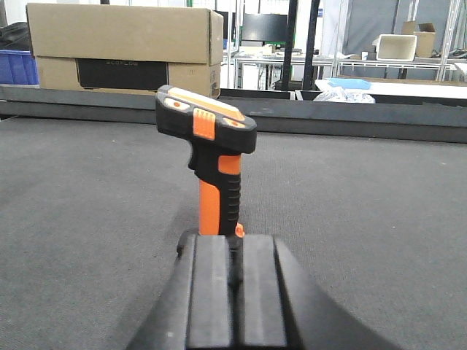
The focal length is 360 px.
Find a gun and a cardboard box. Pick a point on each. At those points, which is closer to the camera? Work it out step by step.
Gun: pixel (238, 292), depth ≈ 8.7 cm
Cardboard box: pixel (111, 49), depth ≈ 95.2 cm
Compare the depths: 8.7 < 95.2
Answer: gun
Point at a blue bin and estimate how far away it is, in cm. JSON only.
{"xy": [18, 68], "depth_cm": 166.4}
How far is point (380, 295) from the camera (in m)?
0.355
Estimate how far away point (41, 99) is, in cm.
99.4
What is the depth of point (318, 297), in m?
0.084
